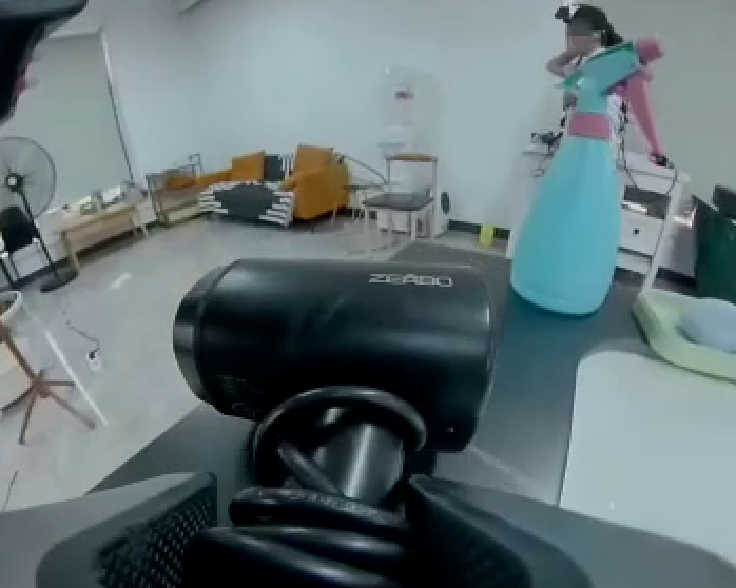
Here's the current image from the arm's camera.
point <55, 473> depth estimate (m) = 0.87
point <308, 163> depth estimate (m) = 3.62
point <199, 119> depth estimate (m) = 4.11
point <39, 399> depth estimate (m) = 1.20
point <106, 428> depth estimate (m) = 1.14
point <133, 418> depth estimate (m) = 1.22
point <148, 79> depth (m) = 3.27
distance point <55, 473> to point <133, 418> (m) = 0.46
